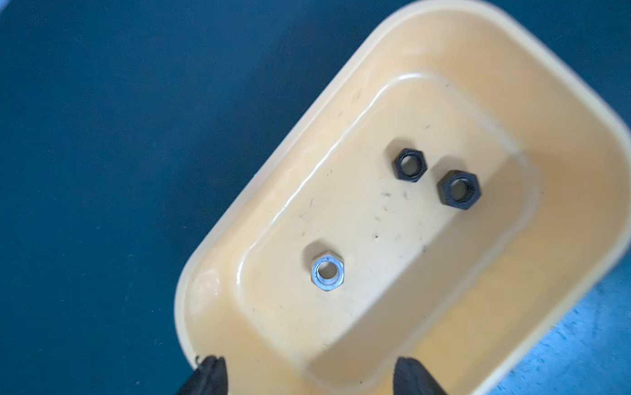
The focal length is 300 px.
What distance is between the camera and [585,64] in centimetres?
21.2

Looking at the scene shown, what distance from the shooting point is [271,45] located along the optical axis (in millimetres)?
228

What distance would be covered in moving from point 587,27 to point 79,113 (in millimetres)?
378

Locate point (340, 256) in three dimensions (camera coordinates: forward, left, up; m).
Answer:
(0.228, -0.018, -0.041)

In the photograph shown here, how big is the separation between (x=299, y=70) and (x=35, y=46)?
216 millimetres

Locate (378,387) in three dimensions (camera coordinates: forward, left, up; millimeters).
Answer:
(226, -47, -133)

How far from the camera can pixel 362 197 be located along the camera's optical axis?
0.224 meters

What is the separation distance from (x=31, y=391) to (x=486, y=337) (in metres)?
0.365

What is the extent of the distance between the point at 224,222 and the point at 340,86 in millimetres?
94

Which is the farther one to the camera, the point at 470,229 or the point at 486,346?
the point at 470,229

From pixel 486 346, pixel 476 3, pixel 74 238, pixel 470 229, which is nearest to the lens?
pixel 476 3

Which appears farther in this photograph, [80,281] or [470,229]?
[80,281]

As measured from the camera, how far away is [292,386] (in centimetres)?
21.9

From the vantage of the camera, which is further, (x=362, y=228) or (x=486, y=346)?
(x=362, y=228)

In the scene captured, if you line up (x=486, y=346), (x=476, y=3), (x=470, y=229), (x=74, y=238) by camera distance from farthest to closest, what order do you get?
(x=74, y=238) → (x=470, y=229) → (x=486, y=346) → (x=476, y=3)

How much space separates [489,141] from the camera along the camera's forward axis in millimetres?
216

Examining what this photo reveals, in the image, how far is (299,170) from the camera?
0.724 ft

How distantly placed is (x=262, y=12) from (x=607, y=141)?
225 mm

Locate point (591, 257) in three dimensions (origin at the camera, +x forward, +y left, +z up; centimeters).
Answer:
(16.2, -14.5, -3.0)

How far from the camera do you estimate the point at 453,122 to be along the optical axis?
21.7 centimetres

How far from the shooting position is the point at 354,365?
230 millimetres

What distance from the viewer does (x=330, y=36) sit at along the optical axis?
8.82 inches

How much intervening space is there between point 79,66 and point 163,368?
239mm
